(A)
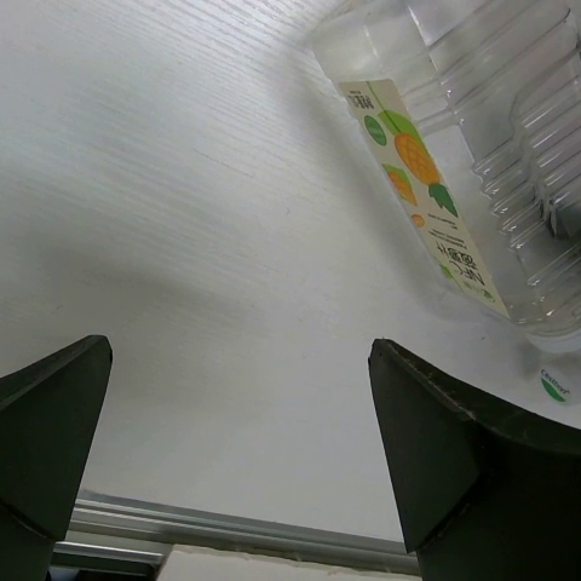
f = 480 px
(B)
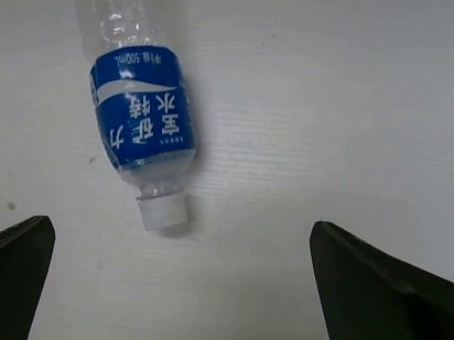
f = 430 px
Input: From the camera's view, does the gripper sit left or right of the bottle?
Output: right
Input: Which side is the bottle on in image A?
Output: right
